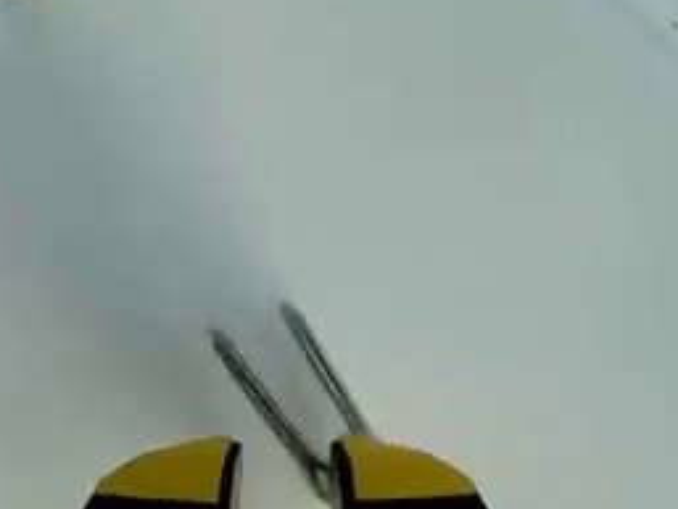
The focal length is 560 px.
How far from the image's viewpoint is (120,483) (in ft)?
0.29

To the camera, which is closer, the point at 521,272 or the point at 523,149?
the point at 521,272

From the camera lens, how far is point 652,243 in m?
0.18

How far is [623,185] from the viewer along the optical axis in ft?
0.61

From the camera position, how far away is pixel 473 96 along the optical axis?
0.631 ft

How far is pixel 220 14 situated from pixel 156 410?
14.2 centimetres

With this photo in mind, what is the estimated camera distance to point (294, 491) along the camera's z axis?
0.426ft

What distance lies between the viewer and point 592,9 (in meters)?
0.23

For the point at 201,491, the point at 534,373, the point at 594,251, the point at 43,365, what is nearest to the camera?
the point at 201,491

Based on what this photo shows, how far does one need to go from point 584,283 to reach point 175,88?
0.15 meters

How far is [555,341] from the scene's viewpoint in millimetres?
158

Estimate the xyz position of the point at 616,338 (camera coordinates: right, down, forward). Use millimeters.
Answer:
(89, 28, 161)

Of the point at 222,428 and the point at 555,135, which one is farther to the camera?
the point at 555,135

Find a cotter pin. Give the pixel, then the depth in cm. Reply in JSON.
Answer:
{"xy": [267, 402], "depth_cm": 13.8}

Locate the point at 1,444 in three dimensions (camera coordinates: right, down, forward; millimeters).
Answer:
(-85, 52, 120)

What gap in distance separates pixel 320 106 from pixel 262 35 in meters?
0.04

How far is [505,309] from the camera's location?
0.16 metres

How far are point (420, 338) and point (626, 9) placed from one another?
210 millimetres
